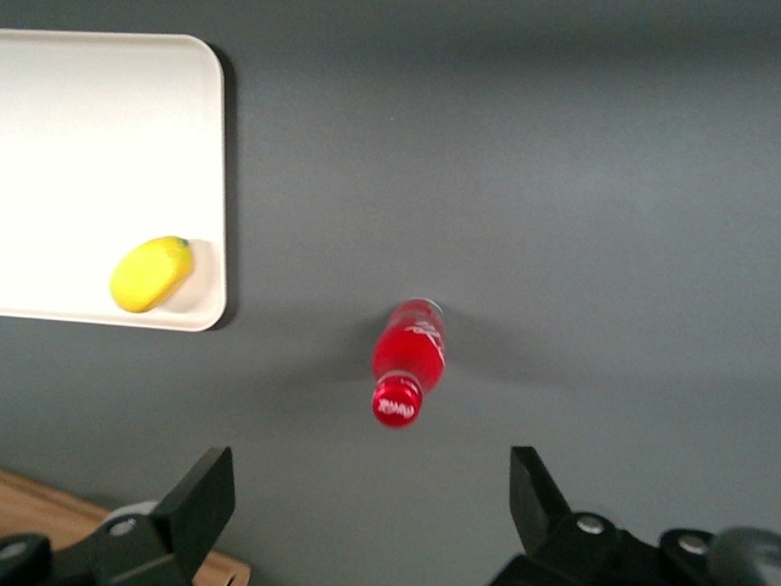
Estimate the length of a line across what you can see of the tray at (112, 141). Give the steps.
Real span ~ 27.2 cm
Edges: (112, 33), (112, 324)
Span in pixels = 324 - 33 = 291 px
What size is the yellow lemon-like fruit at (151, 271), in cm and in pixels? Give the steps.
Real span ~ 8.2 cm
Edges: (118, 305), (184, 239)
Span in pixels = sqrt((184 - 118)**2 + (305 - 239)**2) = 93 px
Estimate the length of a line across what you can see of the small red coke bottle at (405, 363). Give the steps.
Real span ~ 5.2 cm
Edges: (372, 363), (444, 363)
Span in pixels = 444 - 372 = 72 px
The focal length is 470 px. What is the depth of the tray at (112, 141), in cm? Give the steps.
Depth = focal length * real span / span in pixels = 470 * 27.2 / 291 = 43.9 cm
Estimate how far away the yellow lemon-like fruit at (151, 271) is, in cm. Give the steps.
Depth = focal length * real span / span in pixels = 470 * 8.2 / 93 = 41.4 cm
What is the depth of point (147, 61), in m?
0.421
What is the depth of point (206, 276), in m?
0.453
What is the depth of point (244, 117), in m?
0.424
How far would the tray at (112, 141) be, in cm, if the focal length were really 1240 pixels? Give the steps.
Depth = focal length * real span / span in pixels = 1240 * 27.2 / 291 = 115.9 cm
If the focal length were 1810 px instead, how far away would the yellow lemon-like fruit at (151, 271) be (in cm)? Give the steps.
Depth = focal length * real span / span in pixels = 1810 * 8.2 / 93 = 159.6 cm
